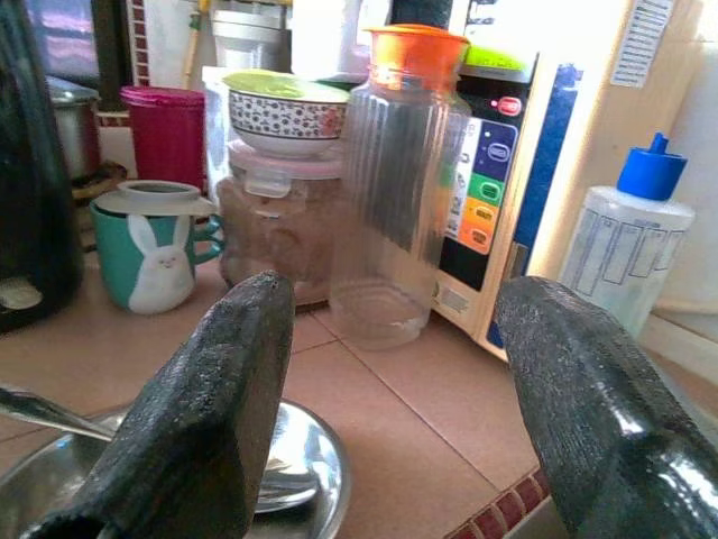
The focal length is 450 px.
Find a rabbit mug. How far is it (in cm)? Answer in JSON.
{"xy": [158, 257], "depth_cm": 36.9}
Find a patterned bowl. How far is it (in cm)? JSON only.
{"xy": [286, 111], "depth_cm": 35.3}
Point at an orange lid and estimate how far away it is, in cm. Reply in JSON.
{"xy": [417, 52], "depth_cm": 30.1}
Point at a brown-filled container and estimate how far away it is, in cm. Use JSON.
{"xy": [268, 230], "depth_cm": 37.5}
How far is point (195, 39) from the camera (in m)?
0.72
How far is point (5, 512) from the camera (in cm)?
19.9
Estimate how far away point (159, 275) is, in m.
0.38
